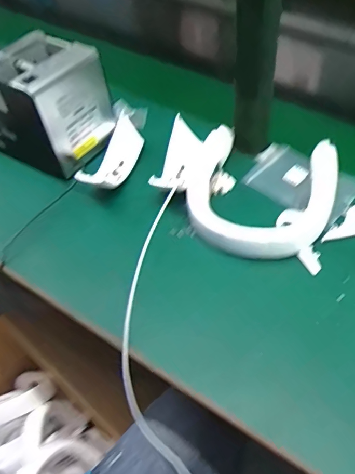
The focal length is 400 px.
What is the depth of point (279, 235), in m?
0.522
